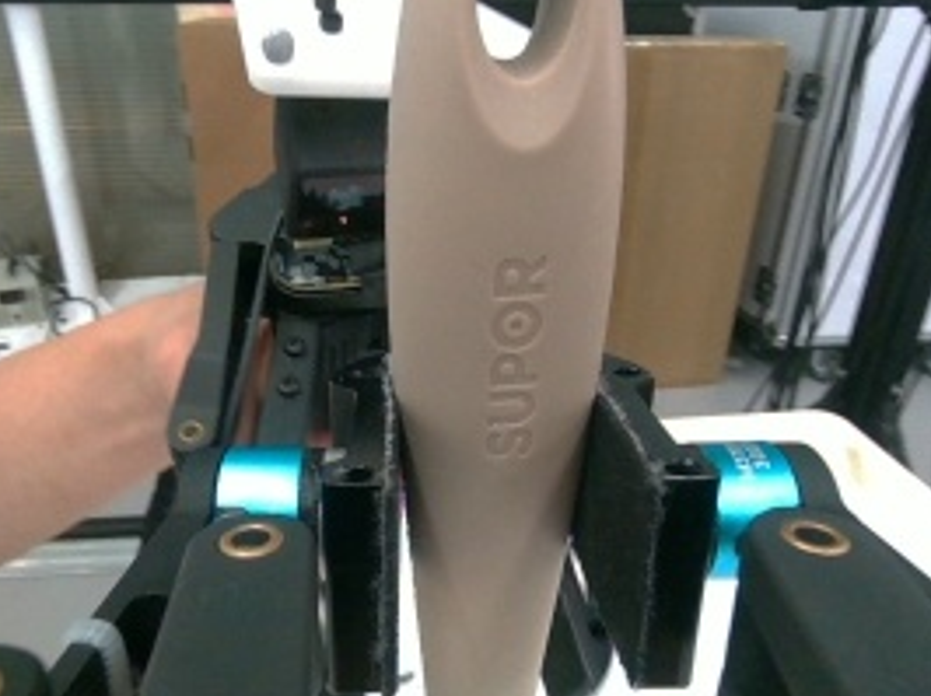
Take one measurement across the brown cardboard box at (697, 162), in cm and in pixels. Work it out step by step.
Actual span: about 85.6 cm
Opposite edges: (681, 384), (707, 39)
Span in the image = sqrt((707 - 681)^2 + (384 - 39)^2) = 346 px
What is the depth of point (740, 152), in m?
1.791
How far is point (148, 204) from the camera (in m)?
2.574
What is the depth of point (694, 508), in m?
0.075
